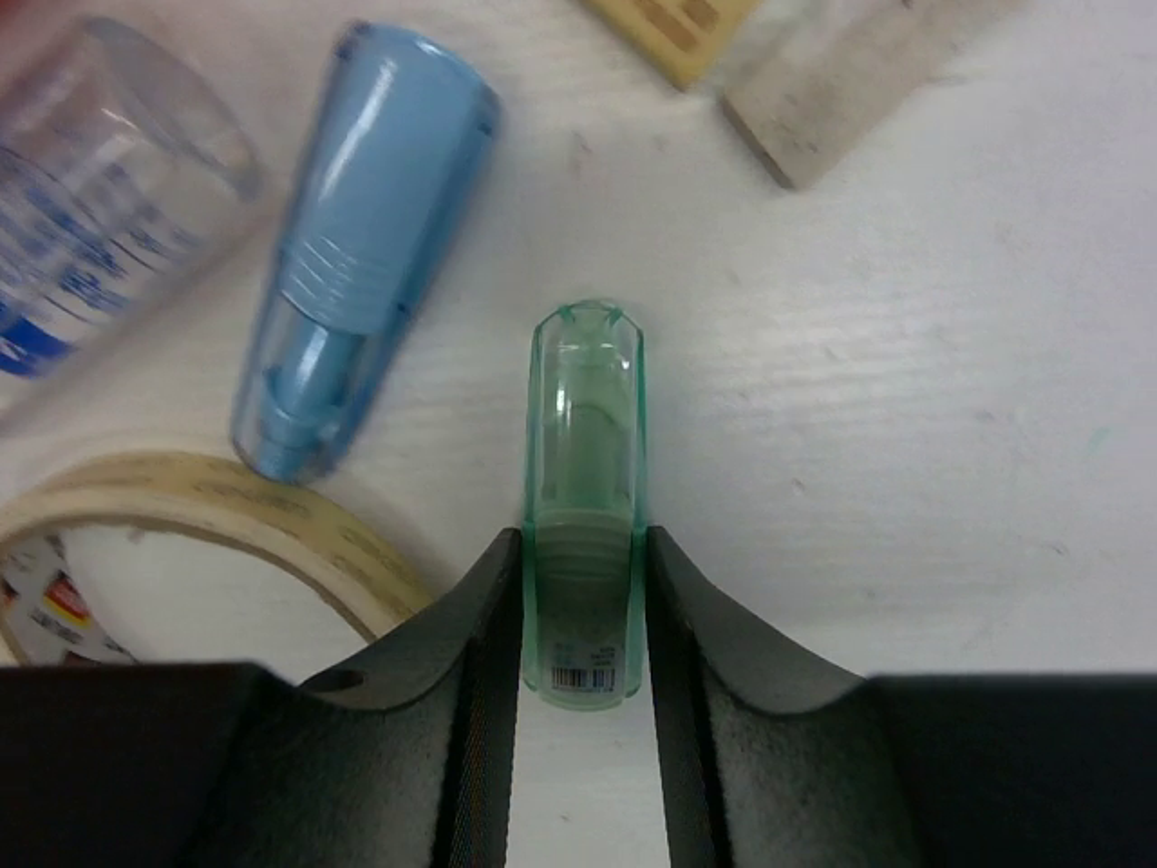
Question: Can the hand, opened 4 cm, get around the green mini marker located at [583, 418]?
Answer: Yes.

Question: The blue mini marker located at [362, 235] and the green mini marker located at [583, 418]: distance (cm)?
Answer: 4.8 cm.

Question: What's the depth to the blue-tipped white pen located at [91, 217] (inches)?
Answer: 4.3 in.

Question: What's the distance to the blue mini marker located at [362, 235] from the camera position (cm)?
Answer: 11.6 cm.

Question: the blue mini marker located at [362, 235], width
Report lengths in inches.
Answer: 1.0 in.

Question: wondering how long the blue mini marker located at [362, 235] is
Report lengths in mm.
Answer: 84 mm.

